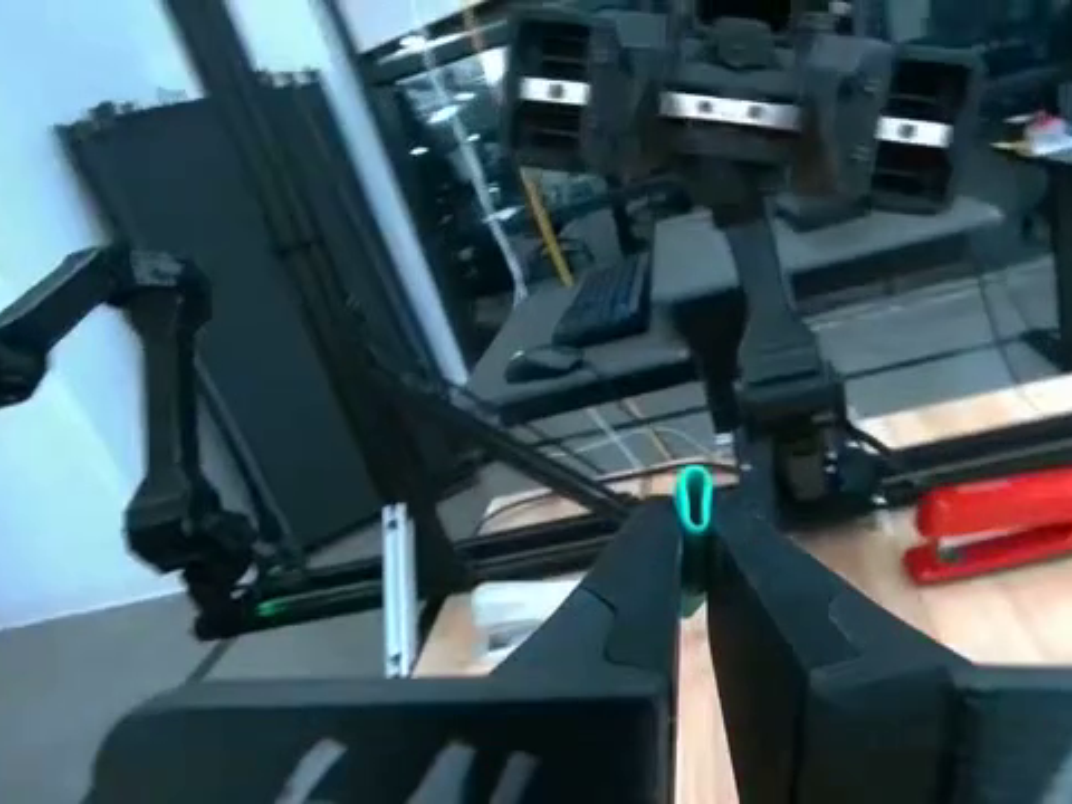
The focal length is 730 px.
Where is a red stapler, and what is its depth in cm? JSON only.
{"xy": [1003, 523], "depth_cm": 51.0}
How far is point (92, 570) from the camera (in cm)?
266.4
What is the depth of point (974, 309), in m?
3.110
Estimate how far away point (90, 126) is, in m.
2.509
